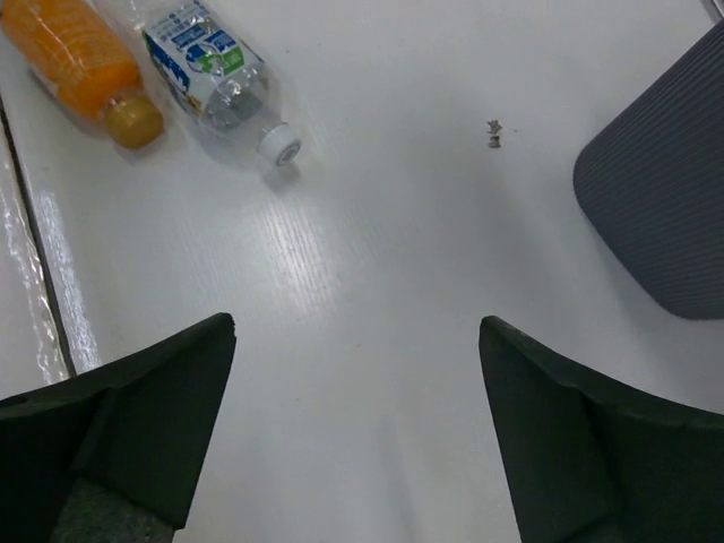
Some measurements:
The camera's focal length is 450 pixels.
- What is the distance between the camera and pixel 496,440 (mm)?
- Approximately 344 millimeters.
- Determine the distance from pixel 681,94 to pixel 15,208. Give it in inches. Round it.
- Approximately 19 inches.
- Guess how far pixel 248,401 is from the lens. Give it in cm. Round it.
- It's roughly 32 centimeters from the lens.
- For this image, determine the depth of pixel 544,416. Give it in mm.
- 93 millimeters.
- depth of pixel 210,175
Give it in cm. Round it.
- Depth: 36 centimeters.
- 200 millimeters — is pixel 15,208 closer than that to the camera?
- no
